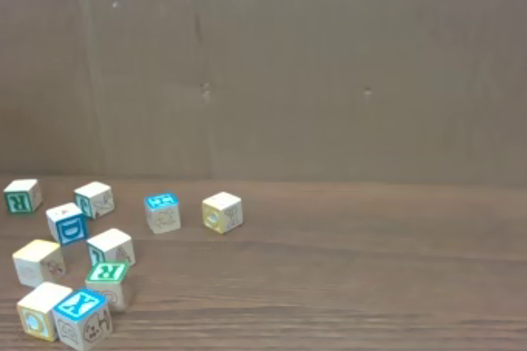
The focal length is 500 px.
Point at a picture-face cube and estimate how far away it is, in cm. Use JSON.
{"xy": [84, 323], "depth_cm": 36.1}
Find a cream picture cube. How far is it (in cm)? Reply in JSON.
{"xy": [39, 262], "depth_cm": 43.4}
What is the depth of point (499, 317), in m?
0.39
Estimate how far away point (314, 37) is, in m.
0.56
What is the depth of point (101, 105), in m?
0.64
